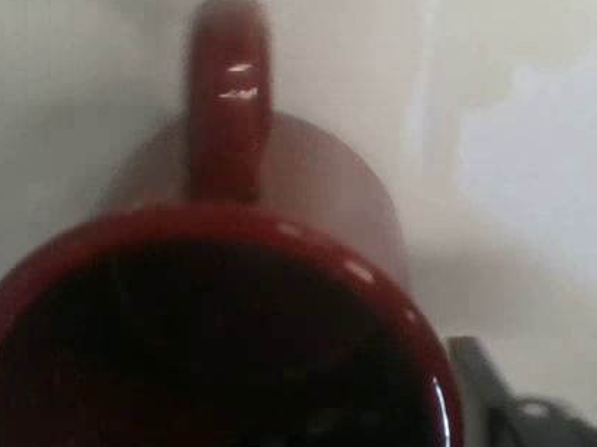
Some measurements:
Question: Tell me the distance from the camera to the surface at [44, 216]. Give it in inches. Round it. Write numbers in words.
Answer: ten inches

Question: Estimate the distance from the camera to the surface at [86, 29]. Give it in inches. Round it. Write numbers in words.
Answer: nine inches

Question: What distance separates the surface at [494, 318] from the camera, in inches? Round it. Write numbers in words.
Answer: ten inches

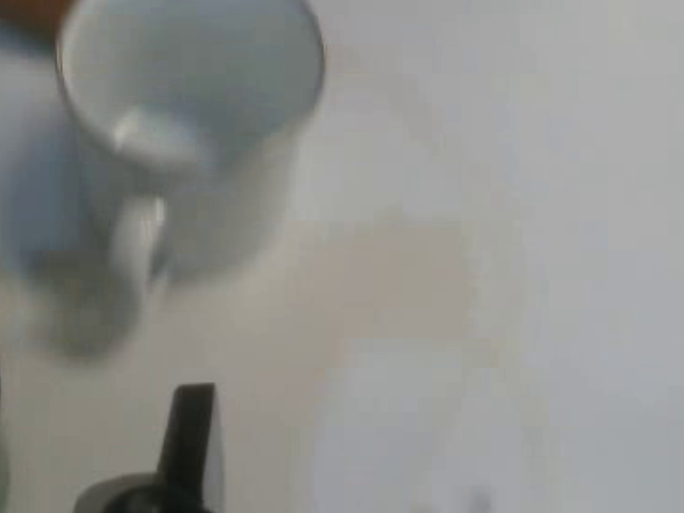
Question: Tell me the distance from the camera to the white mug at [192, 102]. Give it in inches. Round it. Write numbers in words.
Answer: sixteen inches

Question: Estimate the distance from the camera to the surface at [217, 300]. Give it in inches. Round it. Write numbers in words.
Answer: fifteen inches

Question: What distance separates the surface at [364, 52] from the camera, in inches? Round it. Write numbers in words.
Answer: eighteen inches

